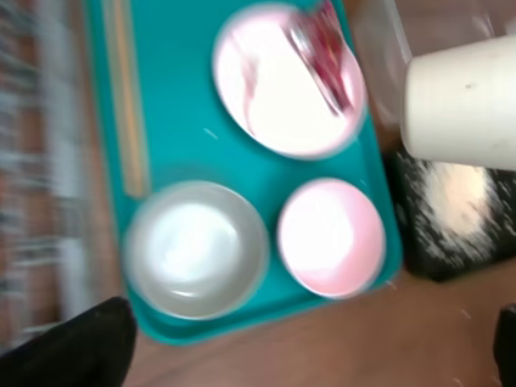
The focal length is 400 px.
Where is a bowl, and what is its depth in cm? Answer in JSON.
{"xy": [197, 239], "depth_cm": 38.5}
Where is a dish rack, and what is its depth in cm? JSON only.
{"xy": [7, 280], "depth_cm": 31.4}
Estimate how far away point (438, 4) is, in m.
0.58
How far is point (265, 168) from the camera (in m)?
0.44
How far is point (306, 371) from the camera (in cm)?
41.5
